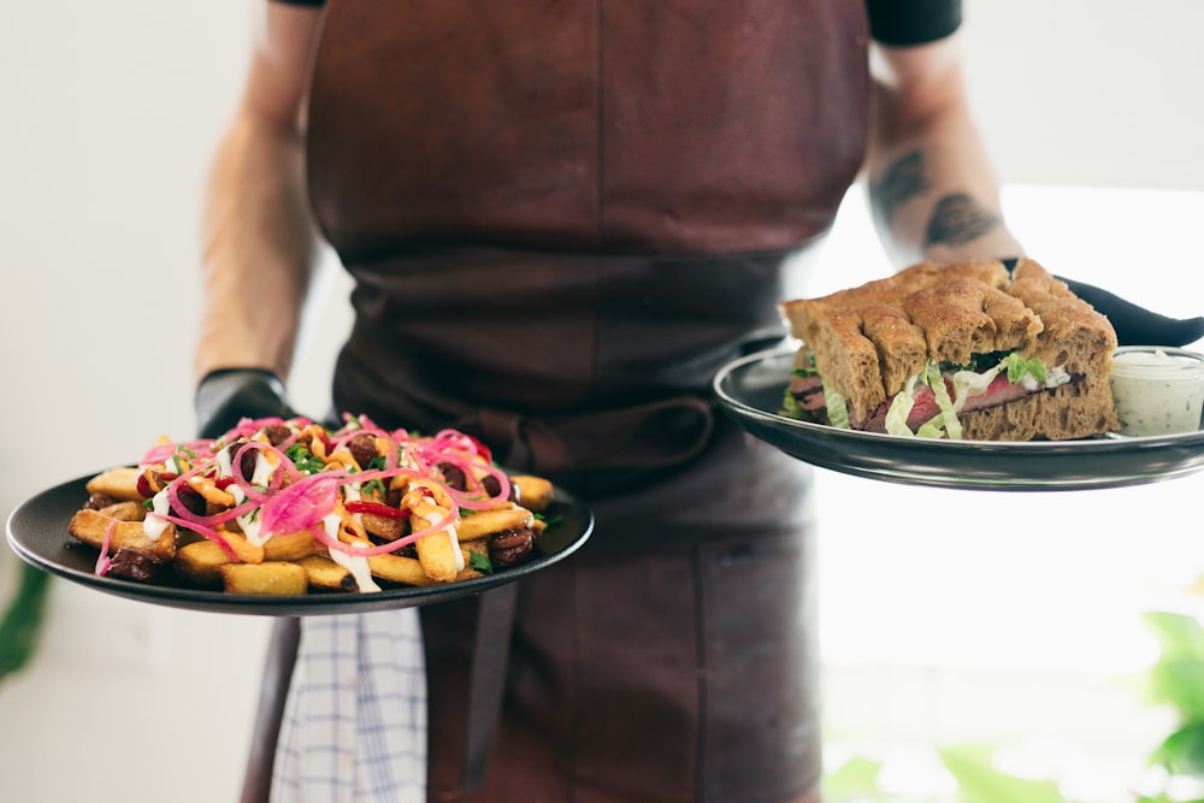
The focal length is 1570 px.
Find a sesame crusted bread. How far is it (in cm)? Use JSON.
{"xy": [965, 340], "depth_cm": 83.8}
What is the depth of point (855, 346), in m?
0.84
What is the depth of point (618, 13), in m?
0.89
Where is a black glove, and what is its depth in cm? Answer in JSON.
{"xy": [237, 399], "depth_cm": 87.4}
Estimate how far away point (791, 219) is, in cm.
93.2
